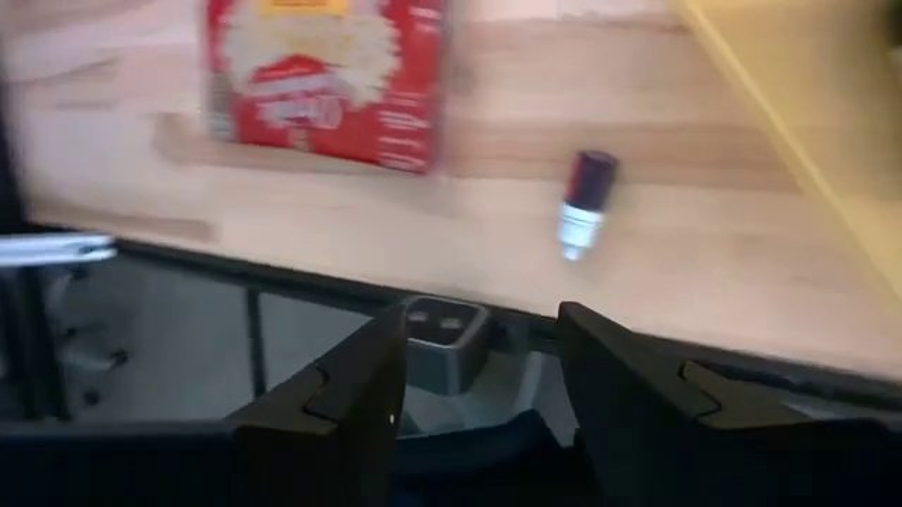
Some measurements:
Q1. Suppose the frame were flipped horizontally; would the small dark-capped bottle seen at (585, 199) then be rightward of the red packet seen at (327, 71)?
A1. no

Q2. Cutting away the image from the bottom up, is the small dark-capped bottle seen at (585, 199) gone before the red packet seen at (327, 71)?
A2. yes

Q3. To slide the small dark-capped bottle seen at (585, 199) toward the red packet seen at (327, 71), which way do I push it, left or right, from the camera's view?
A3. left

